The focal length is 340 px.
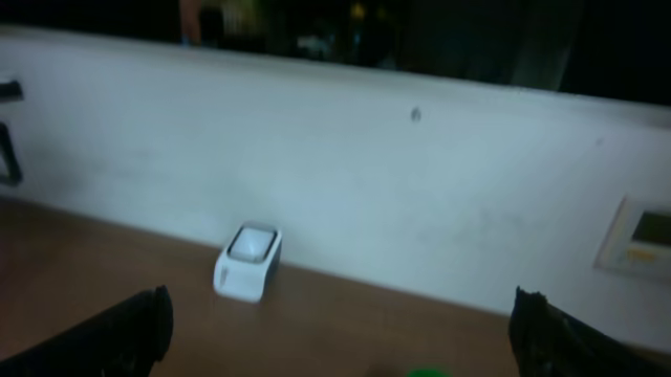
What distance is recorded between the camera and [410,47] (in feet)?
1.72

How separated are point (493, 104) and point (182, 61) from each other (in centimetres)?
52.7

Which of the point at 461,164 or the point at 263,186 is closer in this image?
the point at 461,164

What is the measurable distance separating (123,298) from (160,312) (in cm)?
54.0

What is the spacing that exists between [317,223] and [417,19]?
386 mm

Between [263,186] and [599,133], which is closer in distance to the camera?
[599,133]

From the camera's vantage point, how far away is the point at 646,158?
485 millimetres

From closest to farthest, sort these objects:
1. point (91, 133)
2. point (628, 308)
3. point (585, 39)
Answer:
point (585, 39), point (628, 308), point (91, 133)

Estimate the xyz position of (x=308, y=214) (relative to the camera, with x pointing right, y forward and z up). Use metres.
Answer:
(-0.045, 0.649, -0.050)

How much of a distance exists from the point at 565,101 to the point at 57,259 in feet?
2.86

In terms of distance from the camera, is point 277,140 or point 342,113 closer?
point 342,113

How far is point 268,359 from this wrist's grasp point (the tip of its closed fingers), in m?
0.42

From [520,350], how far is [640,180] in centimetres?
57.6

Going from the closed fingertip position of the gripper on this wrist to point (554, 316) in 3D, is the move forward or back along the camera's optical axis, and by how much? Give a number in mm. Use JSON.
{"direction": "back", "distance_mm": 18}

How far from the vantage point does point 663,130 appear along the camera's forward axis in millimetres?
469

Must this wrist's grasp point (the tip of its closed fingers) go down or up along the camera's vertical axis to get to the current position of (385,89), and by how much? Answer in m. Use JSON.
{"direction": "up", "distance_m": 0.191}

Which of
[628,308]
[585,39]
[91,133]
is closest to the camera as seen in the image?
[585,39]

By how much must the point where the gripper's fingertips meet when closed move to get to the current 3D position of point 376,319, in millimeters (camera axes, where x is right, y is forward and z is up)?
(74, 468, -184)

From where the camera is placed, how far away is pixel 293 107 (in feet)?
1.93

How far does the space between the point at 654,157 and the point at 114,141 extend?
93.8 cm

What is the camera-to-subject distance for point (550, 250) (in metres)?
0.56

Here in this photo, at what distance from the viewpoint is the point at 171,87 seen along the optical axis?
2.061 feet

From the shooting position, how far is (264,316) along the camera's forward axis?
21.06 inches

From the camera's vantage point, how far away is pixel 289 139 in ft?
2.00

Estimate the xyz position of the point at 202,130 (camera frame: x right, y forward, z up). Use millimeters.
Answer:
(-245, 642, 109)

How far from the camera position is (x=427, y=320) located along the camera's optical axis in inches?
22.67

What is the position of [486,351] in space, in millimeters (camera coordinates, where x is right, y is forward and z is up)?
(240, 525, -255)
